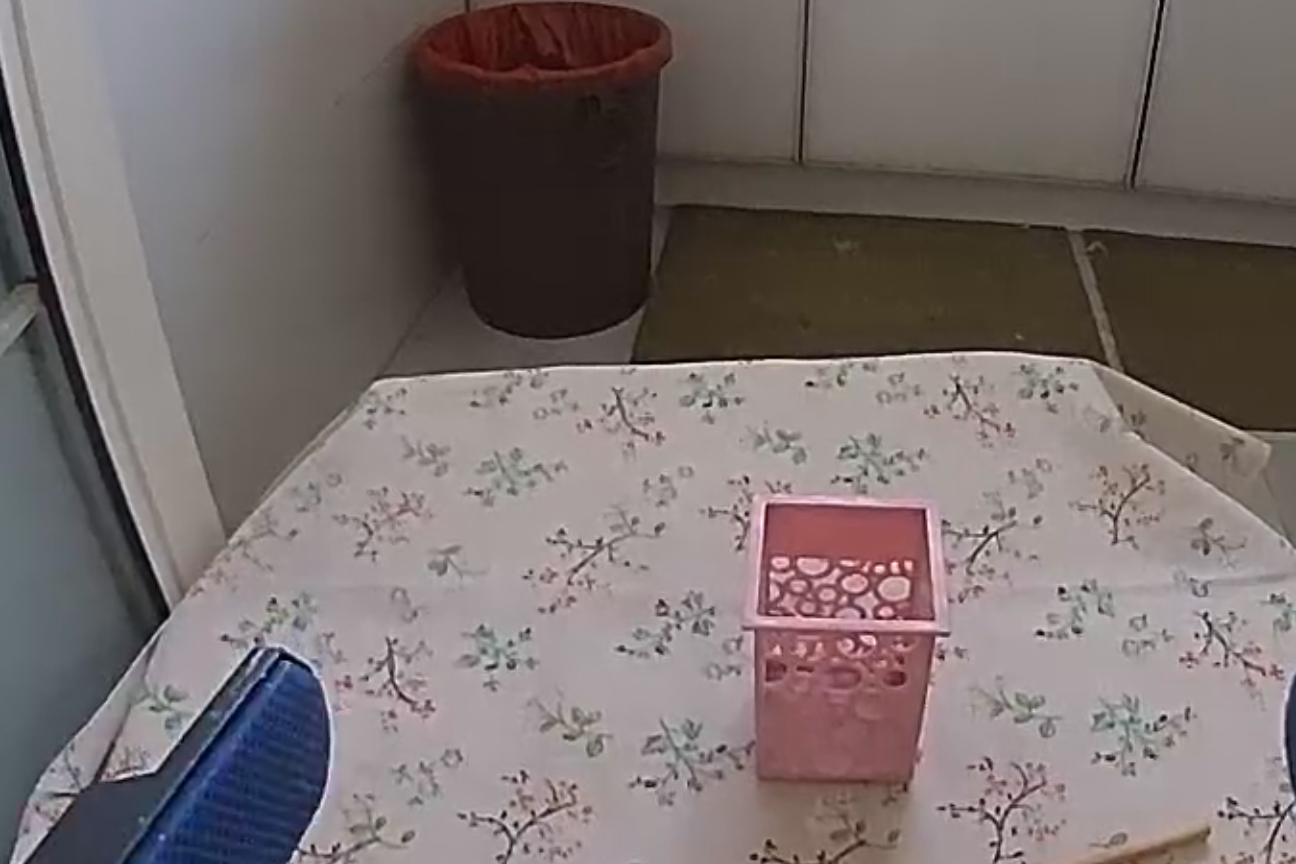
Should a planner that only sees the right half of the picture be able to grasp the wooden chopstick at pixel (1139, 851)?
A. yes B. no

A. yes

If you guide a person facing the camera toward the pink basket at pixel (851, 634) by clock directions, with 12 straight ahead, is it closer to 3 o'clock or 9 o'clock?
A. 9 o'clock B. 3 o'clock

A. 9 o'clock

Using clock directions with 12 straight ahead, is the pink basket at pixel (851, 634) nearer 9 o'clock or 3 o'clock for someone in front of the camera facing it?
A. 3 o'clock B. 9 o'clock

B. 9 o'clock

